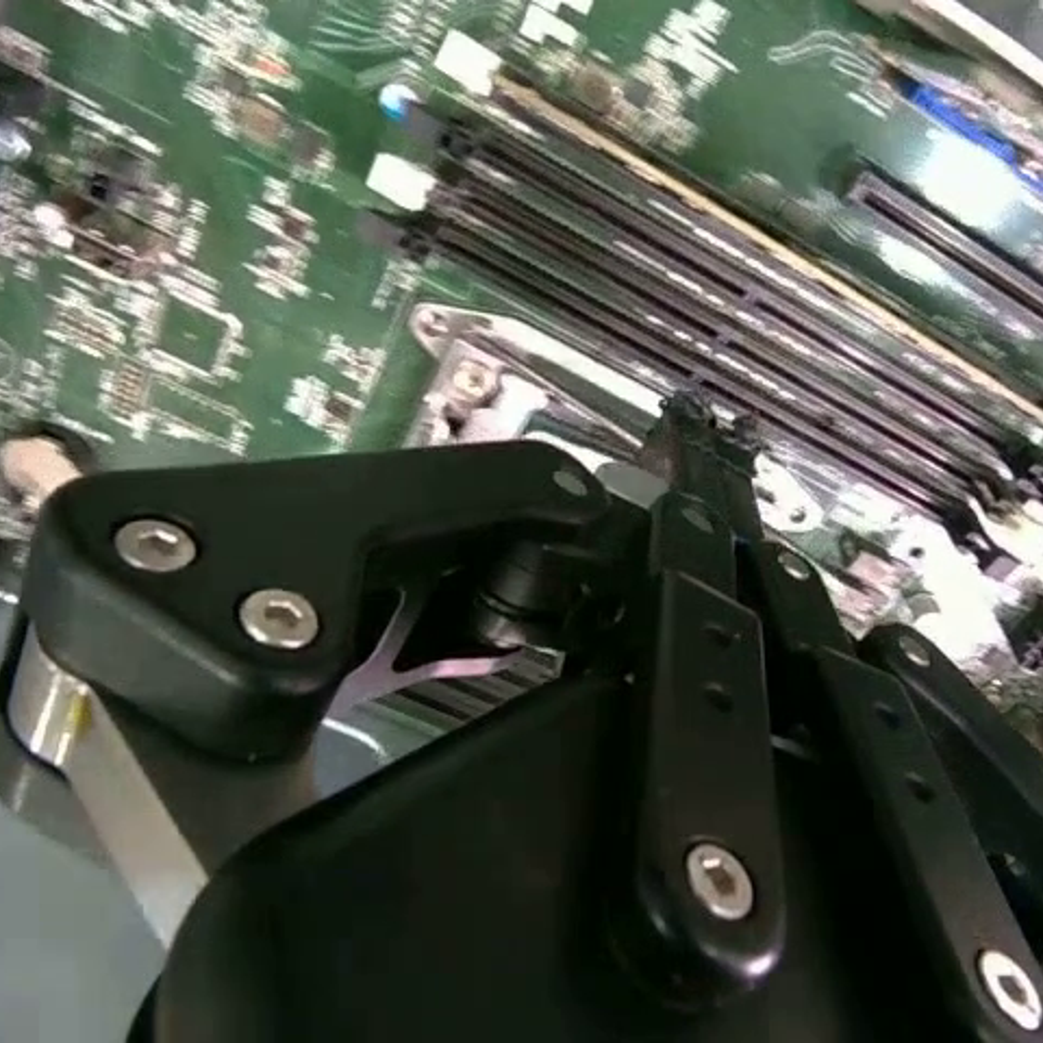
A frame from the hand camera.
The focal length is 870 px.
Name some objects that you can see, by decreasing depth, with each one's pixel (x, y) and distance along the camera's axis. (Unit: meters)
black memory slot: [933, 409]; 0.186 m
black memory slot: [587, 320]; 0.178 m
black memory slot: [646, 287]; 0.173 m

